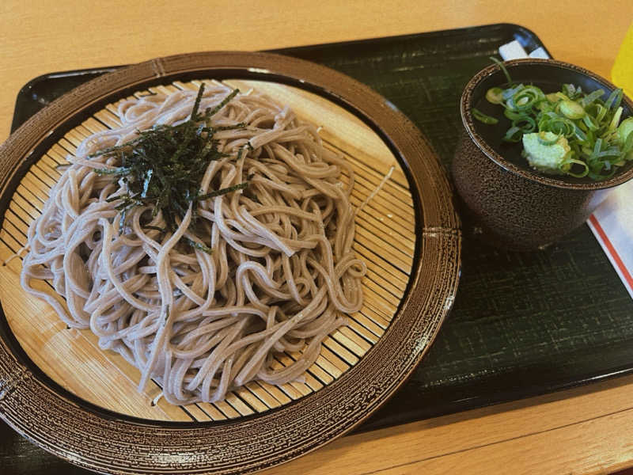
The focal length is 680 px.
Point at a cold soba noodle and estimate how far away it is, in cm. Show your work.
Position in the image: (204, 247)
Edge pixels: (28, 237), (351, 249)
Apparent size = √((351 − 28)² + (249 − 237)²) = 323 px
Actual size ≈ 16.5 cm
Depth = focal length × actual size ÷ apparent size = 680 × 16.5 ÷ 323 = 34.7 cm
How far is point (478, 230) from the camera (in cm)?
39.6
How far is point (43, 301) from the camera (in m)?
0.351
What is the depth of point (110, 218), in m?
0.344
